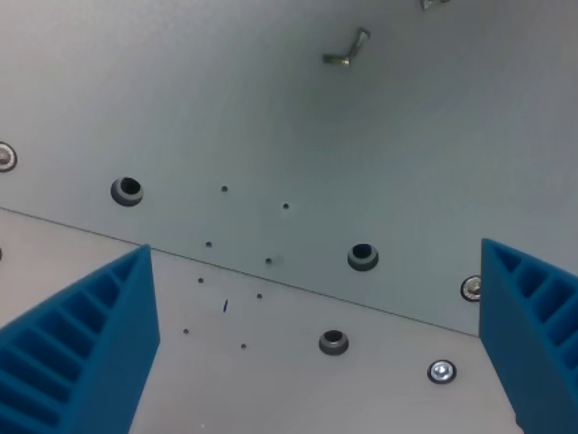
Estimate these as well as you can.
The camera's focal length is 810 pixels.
Is the camera more than 60 centimetres away from the short bolt near <435, 2>? Reply YES or NO.
NO.
which one is more distant the point at <11, 316> or the point at <280, 43>
Answer in a sentence.
Comparing how far the point at <11, 316> and the point at <280, 43> are from the camera, the farther is the point at <11, 316>.
Check whether the distance from the camera to the grey metal table near <549, 116> is below 20 centimetres. Reply YES or NO.
NO.
Give me the range from the camera to the point at <28, 6>. Answer in a sentence.
From where the picture was taken, the point at <28, 6> is about 42.3 centimetres away.
what is the distance from camera to the point at <458, 419> minus the distance to the bent hex key near <359, 42>
Answer in a sentence.
Subtracting the depth of the bent hex key near <359, 42> from that of the point at <458, 419> gives 9.1 centimetres.
How much is the distance from the point at <458, 419> to the short bolt near <435, 2>? Answer in a sentence.
The segment joining the point at <458, 419> and the short bolt near <435, 2> has a length of 25.9 centimetres.
